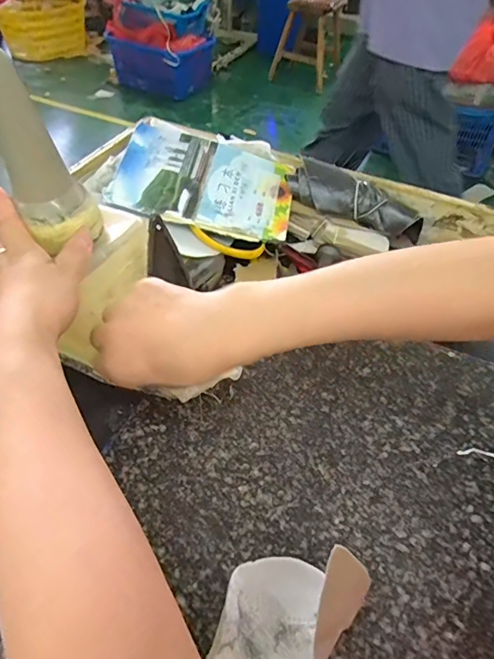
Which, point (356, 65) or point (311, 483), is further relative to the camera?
point (356, 65)

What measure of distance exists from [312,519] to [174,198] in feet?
1.22

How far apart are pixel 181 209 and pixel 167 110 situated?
2.06 m

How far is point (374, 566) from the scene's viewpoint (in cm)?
32.7

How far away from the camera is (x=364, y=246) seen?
1.833 ft

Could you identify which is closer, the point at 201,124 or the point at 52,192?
the point at 52,192

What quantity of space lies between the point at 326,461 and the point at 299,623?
4.83 inches

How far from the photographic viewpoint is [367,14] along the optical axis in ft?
3.95

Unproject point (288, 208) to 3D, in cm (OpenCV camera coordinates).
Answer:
(5.0, -14.6, 54.4)

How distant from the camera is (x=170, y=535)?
1.092 ft

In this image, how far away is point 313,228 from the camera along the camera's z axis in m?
0.56

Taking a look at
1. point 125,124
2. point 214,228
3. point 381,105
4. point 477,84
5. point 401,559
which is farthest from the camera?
point 125,124

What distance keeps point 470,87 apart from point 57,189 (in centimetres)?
207.8

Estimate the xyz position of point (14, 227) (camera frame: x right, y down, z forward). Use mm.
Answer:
(-176, -77, 340)

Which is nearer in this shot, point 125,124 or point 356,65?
point 356,65

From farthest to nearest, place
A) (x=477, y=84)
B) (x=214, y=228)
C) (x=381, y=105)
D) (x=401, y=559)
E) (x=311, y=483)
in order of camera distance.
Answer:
(x=477, y=84) > (x=381, y=105) > (x=214, y=228) > (x=311, y=483) > (x=401, y=559)

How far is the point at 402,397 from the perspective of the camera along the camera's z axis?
0.43 meters

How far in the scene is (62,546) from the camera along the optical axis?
0.17 metres

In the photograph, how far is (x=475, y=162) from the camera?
6.857 ft

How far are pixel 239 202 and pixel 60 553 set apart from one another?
0.45 metres

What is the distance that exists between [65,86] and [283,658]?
2821mm

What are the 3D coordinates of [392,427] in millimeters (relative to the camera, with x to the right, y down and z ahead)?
(131, 88, 406)

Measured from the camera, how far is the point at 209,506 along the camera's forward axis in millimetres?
349
